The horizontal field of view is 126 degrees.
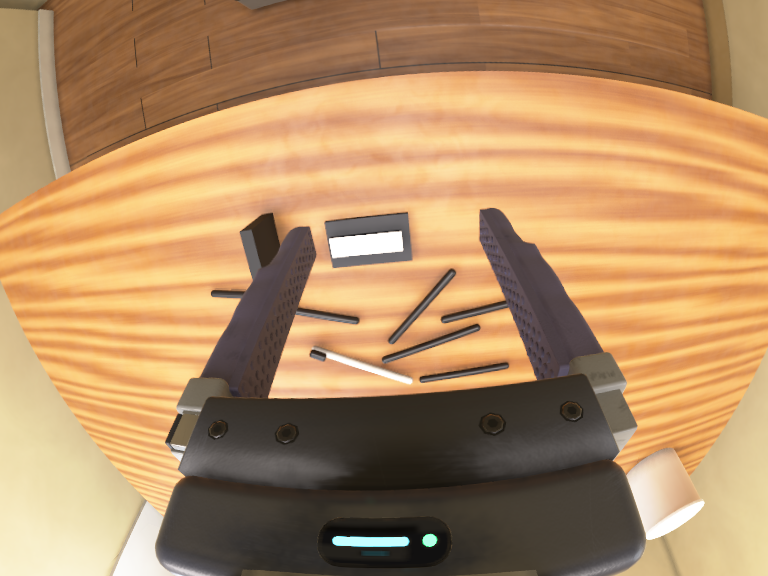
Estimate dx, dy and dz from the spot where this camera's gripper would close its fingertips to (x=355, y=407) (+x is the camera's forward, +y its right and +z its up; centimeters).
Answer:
(-10.4, -1.1, -4.9)

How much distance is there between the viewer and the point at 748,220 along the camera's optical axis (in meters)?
0.363

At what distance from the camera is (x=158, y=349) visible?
526 mm

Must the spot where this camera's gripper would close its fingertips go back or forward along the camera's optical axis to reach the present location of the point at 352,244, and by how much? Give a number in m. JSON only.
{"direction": "forward", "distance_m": 0.242}

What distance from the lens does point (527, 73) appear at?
0.320 metres

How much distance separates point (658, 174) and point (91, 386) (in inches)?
46.10

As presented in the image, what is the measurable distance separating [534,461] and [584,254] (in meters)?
0.450

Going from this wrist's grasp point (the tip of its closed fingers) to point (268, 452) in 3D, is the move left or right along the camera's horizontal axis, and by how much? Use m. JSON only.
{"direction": "left", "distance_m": 0.026}

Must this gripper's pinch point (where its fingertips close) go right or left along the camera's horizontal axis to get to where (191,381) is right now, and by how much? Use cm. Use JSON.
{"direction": "left", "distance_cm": 5.7}

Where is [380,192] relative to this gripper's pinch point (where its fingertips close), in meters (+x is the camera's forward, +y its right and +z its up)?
(0.230, -0.010, 0.084)

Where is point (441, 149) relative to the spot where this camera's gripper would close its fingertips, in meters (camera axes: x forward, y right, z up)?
(0.203, 0.059, 0.129)

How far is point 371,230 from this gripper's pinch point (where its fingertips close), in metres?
0.247

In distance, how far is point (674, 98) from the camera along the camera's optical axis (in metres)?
0.304

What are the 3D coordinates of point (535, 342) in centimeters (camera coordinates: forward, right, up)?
(9.3, 4.3, -1.6)

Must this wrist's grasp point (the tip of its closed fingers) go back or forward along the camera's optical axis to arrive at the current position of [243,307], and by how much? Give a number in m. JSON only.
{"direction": "back", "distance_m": 0.054}

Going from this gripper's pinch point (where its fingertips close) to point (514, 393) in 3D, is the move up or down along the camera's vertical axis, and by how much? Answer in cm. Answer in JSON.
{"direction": "down", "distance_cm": 4.7}

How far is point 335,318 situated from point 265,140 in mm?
246

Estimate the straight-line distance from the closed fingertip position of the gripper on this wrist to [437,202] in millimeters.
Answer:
250

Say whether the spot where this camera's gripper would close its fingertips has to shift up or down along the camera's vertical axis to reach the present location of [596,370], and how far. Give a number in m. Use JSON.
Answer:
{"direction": "down", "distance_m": 0.047}

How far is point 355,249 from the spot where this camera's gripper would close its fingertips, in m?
0.248
